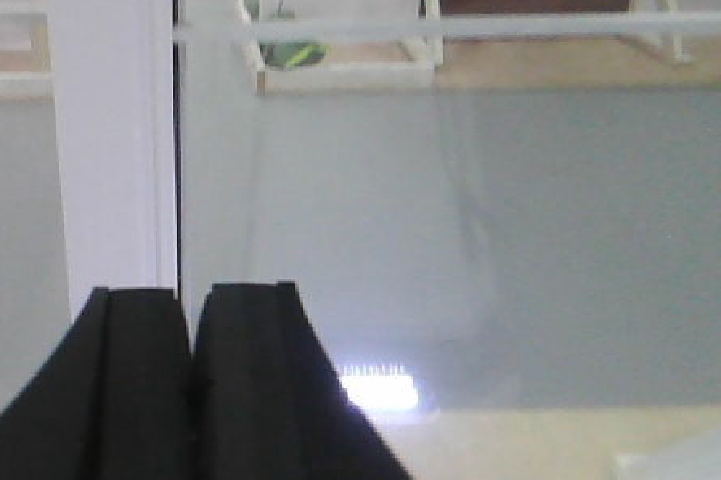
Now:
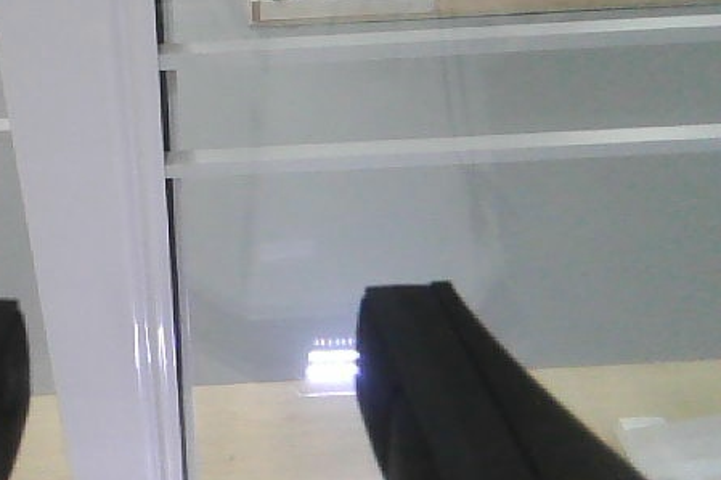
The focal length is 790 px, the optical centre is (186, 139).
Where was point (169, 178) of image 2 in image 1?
[178, 53]
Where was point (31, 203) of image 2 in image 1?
[58, 63]
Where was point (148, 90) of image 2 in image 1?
out of view
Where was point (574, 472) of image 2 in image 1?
on the gripper
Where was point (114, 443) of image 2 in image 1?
hidden
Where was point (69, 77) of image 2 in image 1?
out of view
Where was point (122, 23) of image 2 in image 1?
out of view
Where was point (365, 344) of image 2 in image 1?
on the gripper
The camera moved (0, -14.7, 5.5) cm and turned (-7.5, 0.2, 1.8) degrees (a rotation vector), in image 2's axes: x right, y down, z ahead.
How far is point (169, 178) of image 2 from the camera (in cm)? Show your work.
Same point in image 1: (178, 53)
Lens distortion: small
With the camera's turn undone = (178, 53) rotated by (7.5, -0.2, -1.8) degrees = (171, -53)
Parallax in y = -53 - 178 = -231 px
Pixels from centre = -53 - 139 = -192 px
Depth = (focal length * move down - pixels from centre * move ahead) / parallax = (790 * (-14.7) - (-192) * 5.5) / (-231) = (-11613 - (-1056)) / (-231) = -10557 / (-231) = 45.7 cm
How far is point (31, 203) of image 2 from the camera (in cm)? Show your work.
Same point in image 1: (58, 63)
Lens distortion: small
With the camera's turn undone = (58, 63) rotated by (7.5, -0.2, -1.8) degrees = (48, -39)
Parallax in y = -39 - 203 = -242 px
Pixels from centre = -39 - 139 = -178 px
Depth = (focal length * move down - pixels from centre * move ahead) / parallax = (790 * (-14.7) - (-178) * 5.5) / (-242) = (-11613 - (-979)) / (-242) = -10634 / (-242) = 43.9 cm
